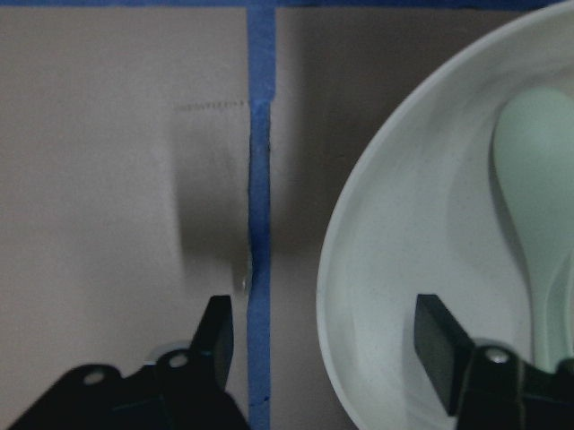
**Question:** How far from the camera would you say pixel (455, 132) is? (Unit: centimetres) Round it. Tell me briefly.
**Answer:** The distance from the camera to pixel (455, 132) is 17cm.

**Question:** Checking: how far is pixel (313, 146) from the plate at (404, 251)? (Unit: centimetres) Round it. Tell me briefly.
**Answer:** Pixel (313, 146) and the plate at (404, 251) are 6cm apart.

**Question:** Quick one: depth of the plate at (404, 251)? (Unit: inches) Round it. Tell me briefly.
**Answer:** From the lens, the plate at (404, 251) is about 8in away.

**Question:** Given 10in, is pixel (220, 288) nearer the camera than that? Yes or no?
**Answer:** yes

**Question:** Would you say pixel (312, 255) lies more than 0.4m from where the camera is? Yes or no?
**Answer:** no

